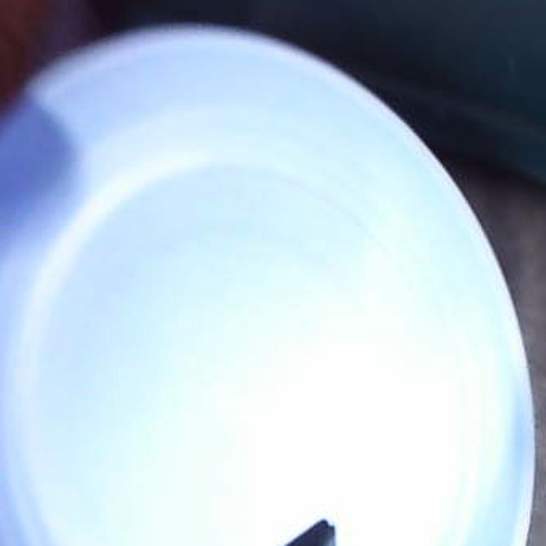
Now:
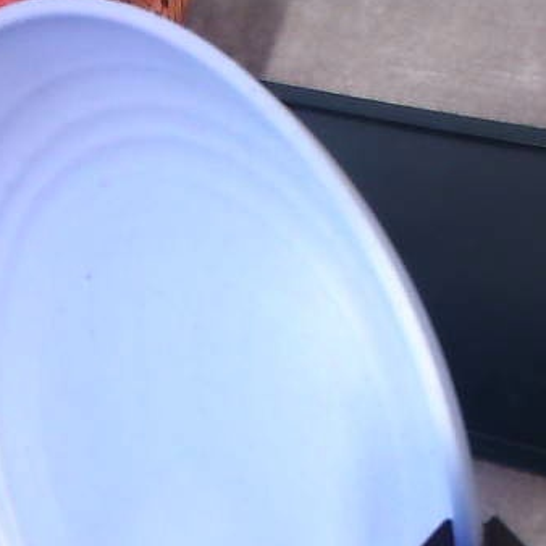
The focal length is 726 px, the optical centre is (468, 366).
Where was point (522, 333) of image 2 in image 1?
out of view
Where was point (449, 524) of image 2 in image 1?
on the gripper
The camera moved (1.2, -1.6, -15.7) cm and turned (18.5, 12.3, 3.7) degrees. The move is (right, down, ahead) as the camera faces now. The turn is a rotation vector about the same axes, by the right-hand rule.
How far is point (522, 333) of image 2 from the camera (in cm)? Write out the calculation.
In image 1: out of view, so can't triangulate
Depth ~ 33.9 cm
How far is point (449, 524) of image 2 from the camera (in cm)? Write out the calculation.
In image 1: it moves with the camera, so can't triangulate
Depth ~ 11.8 cm
